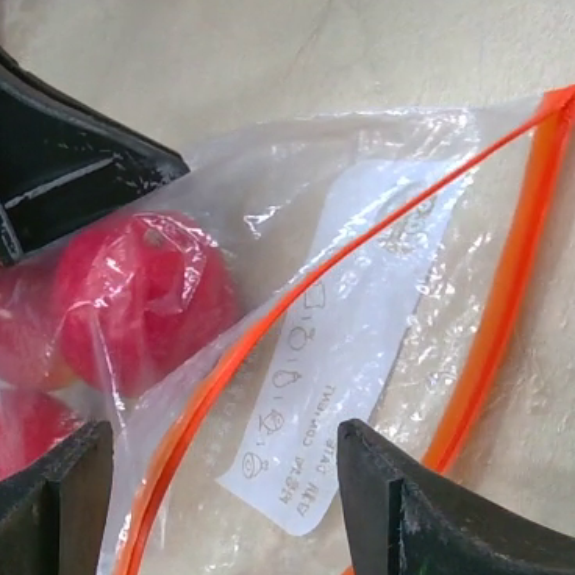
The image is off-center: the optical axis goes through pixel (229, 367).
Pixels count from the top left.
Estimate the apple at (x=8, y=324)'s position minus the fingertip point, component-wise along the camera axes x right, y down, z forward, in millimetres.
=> (-92, -34, 109)
